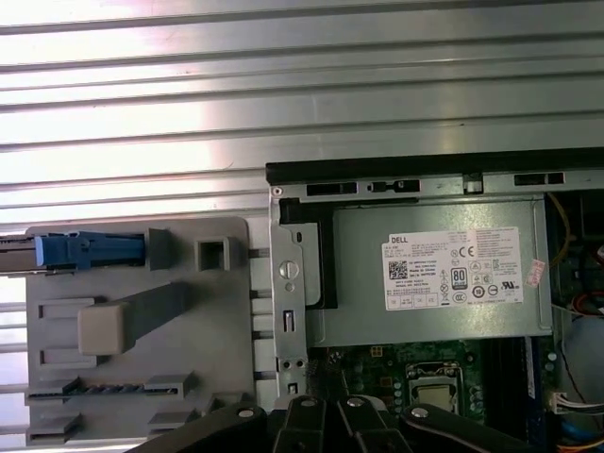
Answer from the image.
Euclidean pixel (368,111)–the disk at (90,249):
11 inches
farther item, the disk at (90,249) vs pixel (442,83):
Pixel (442,83)
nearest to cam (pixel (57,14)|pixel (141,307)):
Pixel (141,307)
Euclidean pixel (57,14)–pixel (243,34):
7 inches
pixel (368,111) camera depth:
15 inches
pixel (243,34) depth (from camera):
15 inches
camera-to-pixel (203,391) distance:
14 inches
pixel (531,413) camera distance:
13 inches
